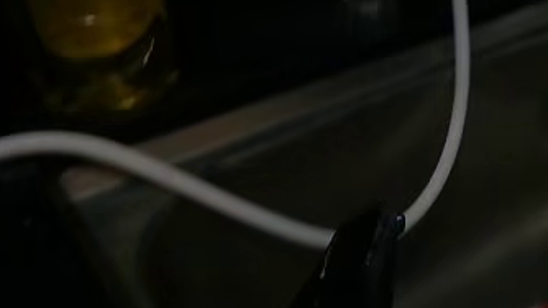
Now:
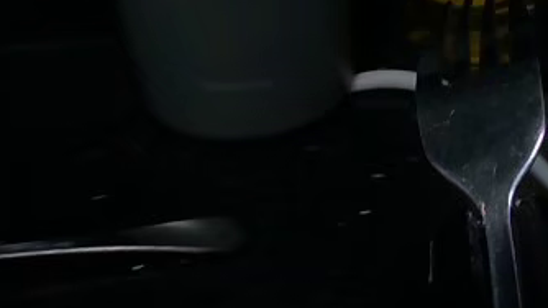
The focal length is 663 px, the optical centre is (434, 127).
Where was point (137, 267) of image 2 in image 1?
out of view
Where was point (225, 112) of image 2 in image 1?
out of view
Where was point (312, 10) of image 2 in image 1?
out of view
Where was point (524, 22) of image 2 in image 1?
moved
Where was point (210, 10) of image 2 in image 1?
out of view
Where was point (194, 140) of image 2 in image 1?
out of view
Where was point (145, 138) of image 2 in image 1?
out of view
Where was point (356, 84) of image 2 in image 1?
out of view
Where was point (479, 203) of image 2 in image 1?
on the gripper
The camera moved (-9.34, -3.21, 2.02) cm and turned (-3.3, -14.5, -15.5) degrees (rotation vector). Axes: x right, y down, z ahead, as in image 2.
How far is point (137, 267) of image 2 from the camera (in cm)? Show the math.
In image 1: out of view, so can't triangulate
Depth by eye ≈ 24.3 cm
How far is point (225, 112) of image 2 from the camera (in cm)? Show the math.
In image 1: out of view, so can't triangulate
Depth by eye ≈ 29.8 cm
